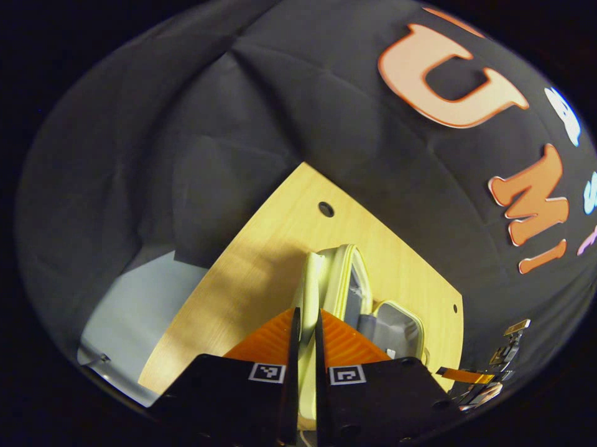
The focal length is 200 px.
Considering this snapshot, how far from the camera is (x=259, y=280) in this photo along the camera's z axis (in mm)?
340

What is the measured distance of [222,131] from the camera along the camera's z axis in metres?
0.521

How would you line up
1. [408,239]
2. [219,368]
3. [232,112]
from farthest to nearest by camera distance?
[408,239] > [232,112] > [219,368]

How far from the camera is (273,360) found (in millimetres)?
73

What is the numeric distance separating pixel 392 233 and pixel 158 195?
0.890 metres

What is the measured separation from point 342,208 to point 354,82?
0.426m

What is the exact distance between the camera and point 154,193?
58.2 cm

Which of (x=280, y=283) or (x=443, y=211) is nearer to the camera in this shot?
(x=280, y=283)

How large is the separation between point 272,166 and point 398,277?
58.9 cm

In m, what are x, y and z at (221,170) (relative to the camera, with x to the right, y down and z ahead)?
(-0.267, -0.207, 0.626)

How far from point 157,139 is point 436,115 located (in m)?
0.723

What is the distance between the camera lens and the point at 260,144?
58.5 cm

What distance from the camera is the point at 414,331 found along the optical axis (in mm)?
386

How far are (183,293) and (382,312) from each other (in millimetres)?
971

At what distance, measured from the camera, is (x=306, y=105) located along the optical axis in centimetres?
44.8

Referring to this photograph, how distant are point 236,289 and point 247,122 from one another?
1.734 ft

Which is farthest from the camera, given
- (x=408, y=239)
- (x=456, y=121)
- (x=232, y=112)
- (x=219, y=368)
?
(x=408, y=239)

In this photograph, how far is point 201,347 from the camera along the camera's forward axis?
21.4 cm

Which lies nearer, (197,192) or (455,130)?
(455,130)

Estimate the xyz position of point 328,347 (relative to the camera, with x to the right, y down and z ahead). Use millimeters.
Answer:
(15, 76, 86)

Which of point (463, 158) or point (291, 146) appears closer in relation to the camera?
point (463, 158)

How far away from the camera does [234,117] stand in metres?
0.494

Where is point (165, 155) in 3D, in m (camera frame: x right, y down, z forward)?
(-0.422, -0.244, 0.492)
